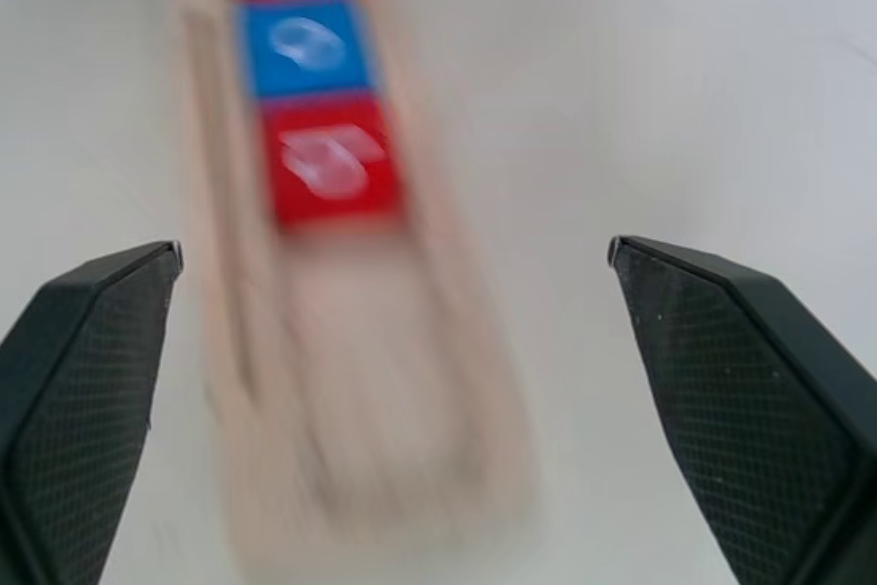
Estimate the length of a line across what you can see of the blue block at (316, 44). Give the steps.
Actual size ≈ 3.0 cm
Endpoints: (246, 52), (362, 39)
Size in the image = sqrt((362 - 246)^2 + (52 - 39)^2) = 117 px
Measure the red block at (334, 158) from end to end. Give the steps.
Actual size ≈ 2.9 cm
Endpoints: (266, 166), (389, 153)
Size in the image = sqrt((389 - 266)^2 + (166 - 153)^2) = 124 px
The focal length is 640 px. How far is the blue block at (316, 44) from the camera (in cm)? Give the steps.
Distance = focal length * actual size / size in the image = 640 * 3.0 / 117 = 16.4 cm
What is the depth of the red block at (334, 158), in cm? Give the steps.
Distance = focal length * actual size / size in the image = 640 * 2.9 / 124 = 15.0 cm
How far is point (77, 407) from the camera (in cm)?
6.6
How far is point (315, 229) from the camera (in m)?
0.146
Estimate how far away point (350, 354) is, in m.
0.135
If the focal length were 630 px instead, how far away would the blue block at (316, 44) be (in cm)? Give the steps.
Distance = focal length * actual size / size in the image = 630 * 3.0 / 117 = 16.2 cm
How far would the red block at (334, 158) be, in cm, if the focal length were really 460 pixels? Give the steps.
Distance = focal length * actual size / size in the image = 460 * 2.9 / 124 = 10.8 cm
